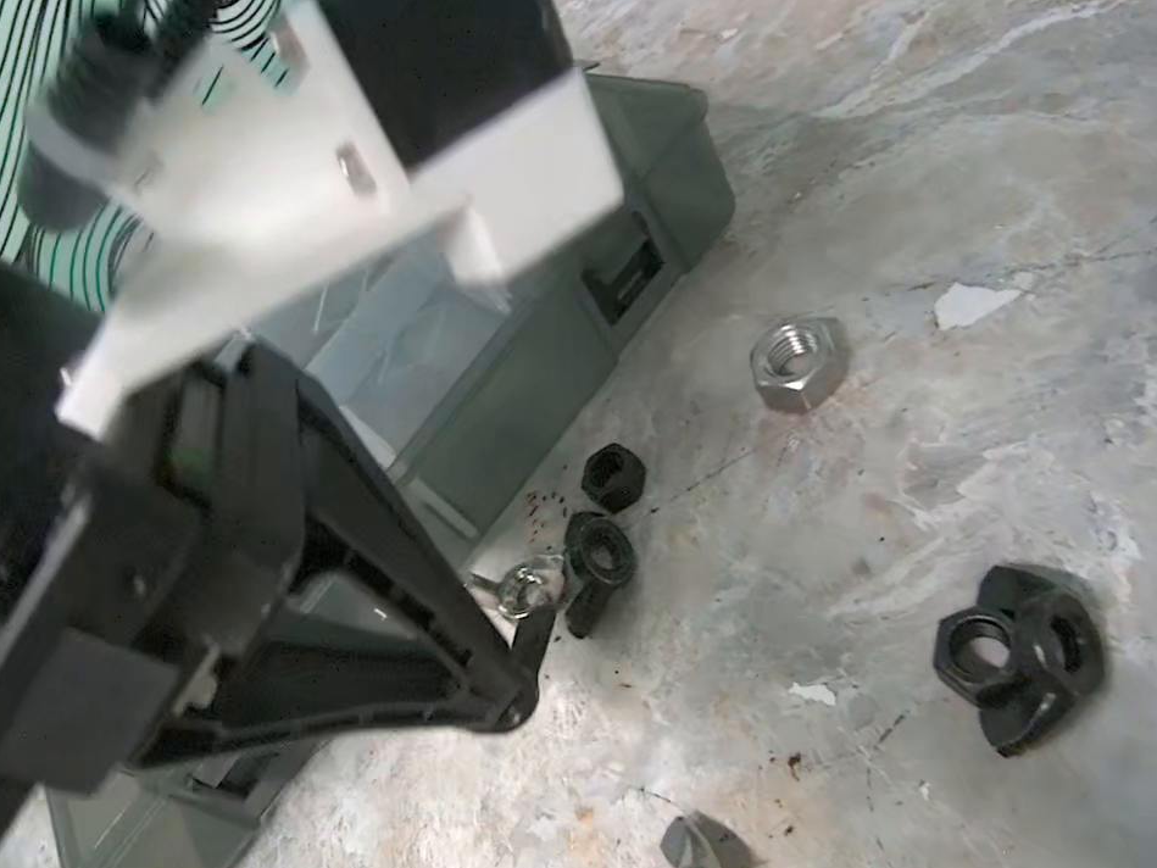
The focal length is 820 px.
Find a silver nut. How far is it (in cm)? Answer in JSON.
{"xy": [802, 350], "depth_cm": 24.6}
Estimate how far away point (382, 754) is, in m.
0.264
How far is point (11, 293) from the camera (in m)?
0.127
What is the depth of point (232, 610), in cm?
11.5
